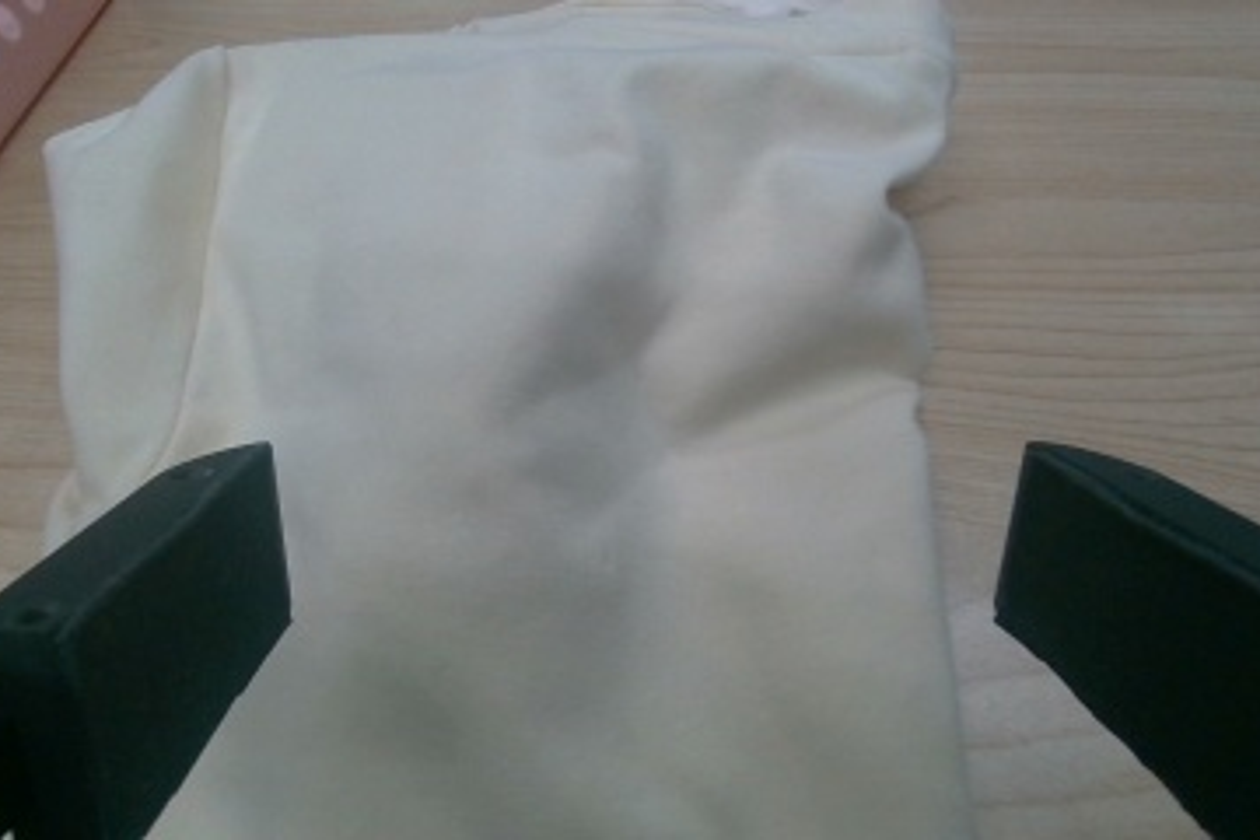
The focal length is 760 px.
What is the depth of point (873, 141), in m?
0.17
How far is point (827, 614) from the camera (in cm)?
14.7
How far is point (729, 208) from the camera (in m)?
0.17
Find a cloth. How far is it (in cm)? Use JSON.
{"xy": [498, 257], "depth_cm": 14.3}
